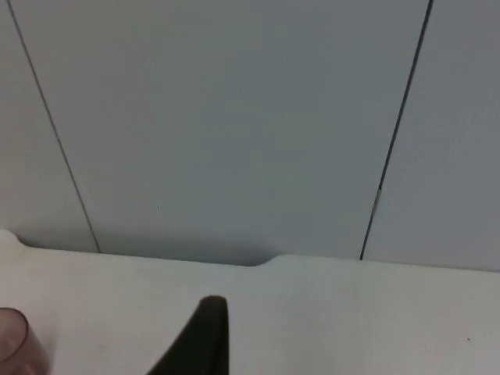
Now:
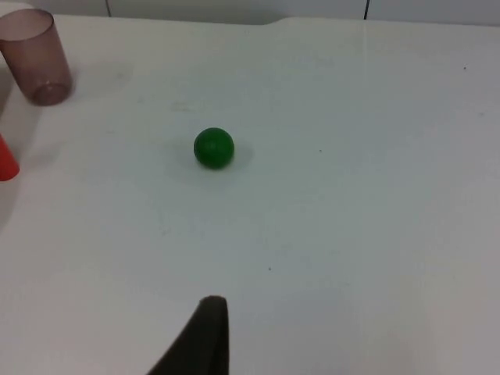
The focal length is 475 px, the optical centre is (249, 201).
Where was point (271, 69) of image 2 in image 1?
[263, 335]
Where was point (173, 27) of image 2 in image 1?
[162, 268]
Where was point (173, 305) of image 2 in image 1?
out of view
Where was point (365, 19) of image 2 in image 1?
[362, 258]
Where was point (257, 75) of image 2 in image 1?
[248, 345]
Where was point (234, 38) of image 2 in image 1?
[225, 286]
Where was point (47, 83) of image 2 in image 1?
out of view
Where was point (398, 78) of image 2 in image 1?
[398, 355]
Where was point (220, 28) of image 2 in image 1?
[211, 269]
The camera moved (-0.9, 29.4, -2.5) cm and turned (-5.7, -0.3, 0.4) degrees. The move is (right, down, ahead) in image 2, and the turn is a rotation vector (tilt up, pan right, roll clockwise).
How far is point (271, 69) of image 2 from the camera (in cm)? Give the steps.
Same point in image 1: (263, 335)
Lens distortion: small
Without the rotation = (263, 335) rotated by (5.7, 0.3, -0.4) degrees = (266, 285)
Shift in y = 285 - 69 = 216 px
Pixels from centre = 285 - 201 = 84 px
Depth = (focal length · move down - pixels from centre · move ahead) / shift = (475 · 29.4 - 84 · (-2.5)) / 216 = (13965 - (-210)) / 216 = 14175 / 216 = 65.6 cm
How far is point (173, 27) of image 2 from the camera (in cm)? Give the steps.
Same point in image 1: (162, 268)
Lens distortion: small
Without the rotation = (162, 268) rotated by (5.7, 0.3, -0.4) degrees = (166, 221)
Shift in y = 221 - 27 = 194 px
Pixels from centre = 221 - 201 = 20 px
Depth = (focal length · move down - pixels from centre · move ahead) / shift = (475 · 29.4 - 20 · (-2.5)) / 194 = (13965 - (-50)) / 194 = 14015 / 194 = 72.2 cm
